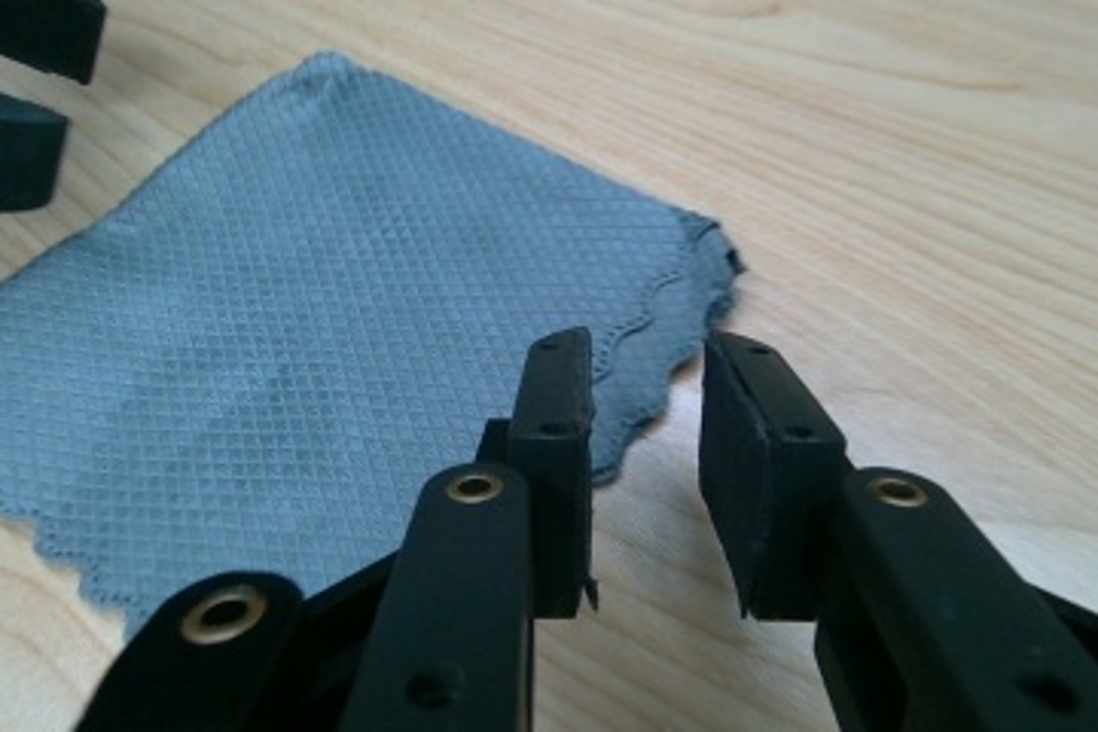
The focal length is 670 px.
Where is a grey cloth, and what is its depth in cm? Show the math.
Pixel: (242, 361)
Edges: (64, 559), (583, 170)
Size in pixels = sqrt((583 - 64)**2 + (559 - 170)**2) = 649 px
Physical size ~ 12.7 cm
Distance = focal length * physical size / size in pixels = 670 * 12.7 / 649 = 13.1 cm
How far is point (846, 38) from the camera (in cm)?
17.5
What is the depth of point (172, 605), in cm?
5.9
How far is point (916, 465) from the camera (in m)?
0.12
